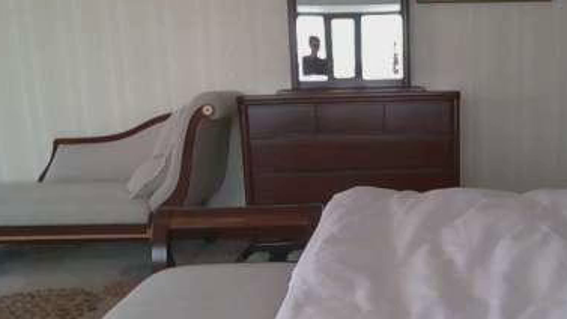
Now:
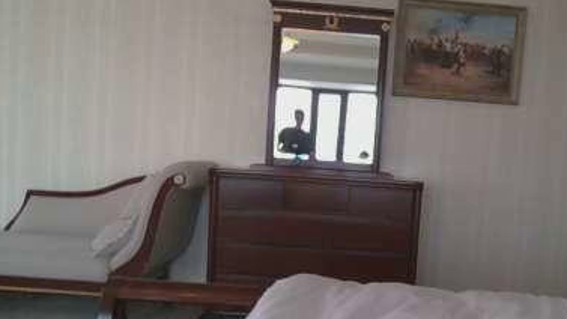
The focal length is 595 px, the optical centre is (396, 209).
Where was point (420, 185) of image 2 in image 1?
[457, 95]
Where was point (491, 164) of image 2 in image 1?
[527, 67]
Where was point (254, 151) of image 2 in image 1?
[279, 76]
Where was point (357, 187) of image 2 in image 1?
[391, 102]
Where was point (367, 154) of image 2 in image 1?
[397, 68]
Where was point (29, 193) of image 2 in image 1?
[56, 142]
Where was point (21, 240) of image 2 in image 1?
[57, 189]
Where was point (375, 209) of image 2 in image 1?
[412, 124]
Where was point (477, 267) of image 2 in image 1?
[519, 176]
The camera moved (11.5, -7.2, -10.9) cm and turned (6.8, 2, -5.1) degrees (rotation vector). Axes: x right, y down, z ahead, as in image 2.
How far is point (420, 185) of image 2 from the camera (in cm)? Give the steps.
Same point in image 1: (457, 95)
Lens distortion: small
Corrected for the turn = (457, 95) rotated by (-6.8, -2, 5.1) degrees = (442, 172)
Parallax in x = 442 − 420 = 22 px
Pixels from centre = 442 − 396 = 46 px
Depth = (focal length × move right − pixels from centre × move ahead) ÷ parallax = (595 × 11.5 − 46 × (-10.9)) ÷ 22 = (6842.5 − (-501.4)) ÷ 22 = 7343.9 ÷ 22 = 333.8 cm
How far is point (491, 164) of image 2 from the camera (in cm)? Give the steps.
Same point in image 1: (527, 67)
Lens distortion: small
Corrected for the turn = (527, 67) rotated by (-6.8, -2, 5.1) degrees = (512, 151)
Parallax in x = 512 − 491 = 21 px
Pixels from centre = 512 − 396 = 116 px
Depth = (focal length × move right − pixels from centre × move ahead) ÷ parallax = (595 × 11.5 − 116 × (-10.9)) ÷ 21 = (6842.5 − (-1264.4)) ÷ 21 = 8106.9 ÷ 21 = 386.0 cm
